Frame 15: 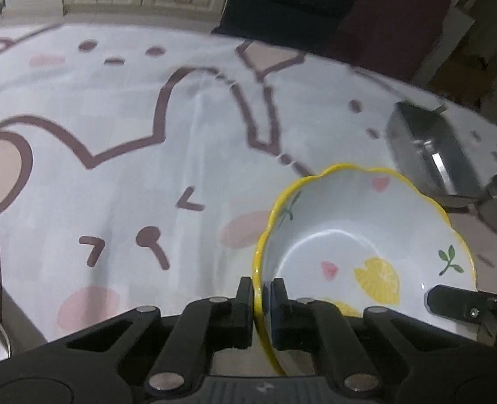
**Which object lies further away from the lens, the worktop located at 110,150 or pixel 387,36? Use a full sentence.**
Between the worktop located at 110,150 and pixel 387,36, the one lying at greater depth is pixel 387,36.

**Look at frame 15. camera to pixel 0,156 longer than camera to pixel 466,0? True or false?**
false

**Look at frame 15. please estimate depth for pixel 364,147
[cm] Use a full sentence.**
The depth of pixel 364,147 is 35.9 cm.

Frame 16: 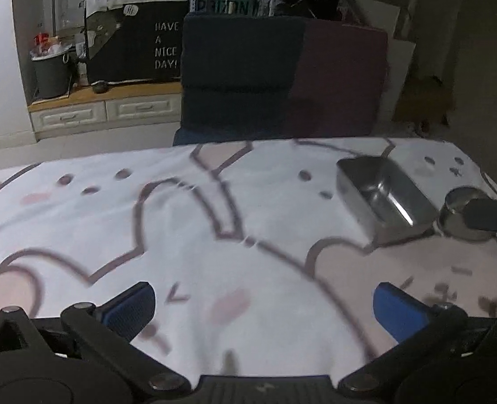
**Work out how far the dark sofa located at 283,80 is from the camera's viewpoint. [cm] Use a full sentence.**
In this image, the depth of the dark sofa located at 283,80 is roughly 107.6 cm.

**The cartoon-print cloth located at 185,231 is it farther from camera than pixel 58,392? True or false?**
true

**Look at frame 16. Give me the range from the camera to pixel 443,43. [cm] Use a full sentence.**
The camera's distance to pixel 443,43 comes out to 235.9 cm.

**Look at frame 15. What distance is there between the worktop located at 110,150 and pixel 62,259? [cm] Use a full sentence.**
The Euclidean distance from the worktop located at 110,150 to pixel 62,259 measures 10.4 cm.

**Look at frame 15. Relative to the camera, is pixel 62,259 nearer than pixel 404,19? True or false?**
true

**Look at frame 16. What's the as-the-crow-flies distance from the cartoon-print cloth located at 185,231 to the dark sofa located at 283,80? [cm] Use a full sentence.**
Between the cartoon-print cloth located at 185,231 and the dark sofa located at 283,80, the distance is 85.5 cm.

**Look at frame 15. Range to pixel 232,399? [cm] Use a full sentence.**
The estimated depth of pixel 232,399 from the camera is 5.5 cm.

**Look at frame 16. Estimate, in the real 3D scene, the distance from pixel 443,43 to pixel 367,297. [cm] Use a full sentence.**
A straight line from pixel 443,43 to pixel 367,297 would be 302.0 cm long.

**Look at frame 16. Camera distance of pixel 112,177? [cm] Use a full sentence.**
The camera sees pixel 112,177 at a depth of 43.1 cm.

